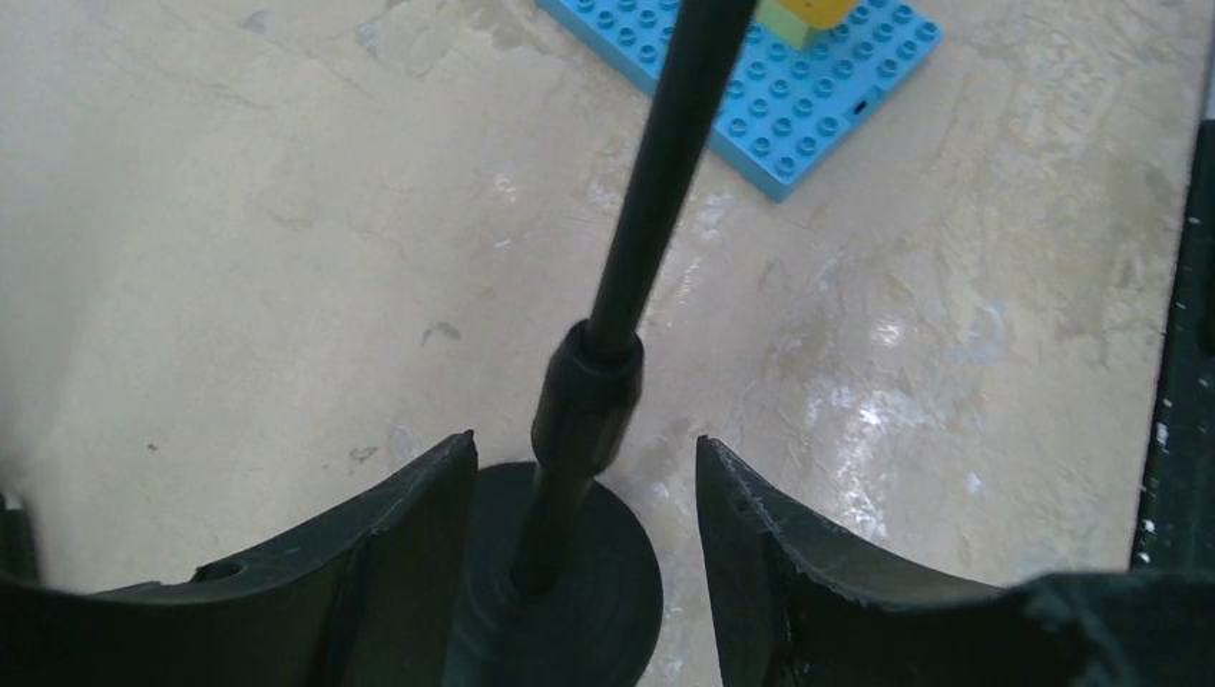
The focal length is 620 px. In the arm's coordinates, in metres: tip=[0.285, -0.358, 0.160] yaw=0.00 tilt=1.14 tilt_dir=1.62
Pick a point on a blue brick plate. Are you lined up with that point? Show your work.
Blue brick plate: at (801, 102)
Spot straight below the gripper: (623, 493)
Gap right in the image ≈ 0.093 m
Gap up in the image ≈ 0.195 m
Image right, in the arm's axes = (cos(yaw), sin(yaw)) = (cos(0.00), sin(0.00)) = (1.000, 0.000)
Image up, in the arm's axes = (-sin(yaw), cos(yaw)) = (0.000, 1.000)
Move = gap right × image right + gap up × image up = 0.093 × (1.000, 0.000) + 0.195 × (0.000, 1.000) = (0.093, 0.195) m
New position = tip + move = (0.285, -0.358) + (0.093, 0.195) = (0.378, -0.163) m
Distance to move = √(0.093² + 0.195²) = 0.216 m
Lined up (within 0.02 m)? 0.216 ≥ 0.02, so no
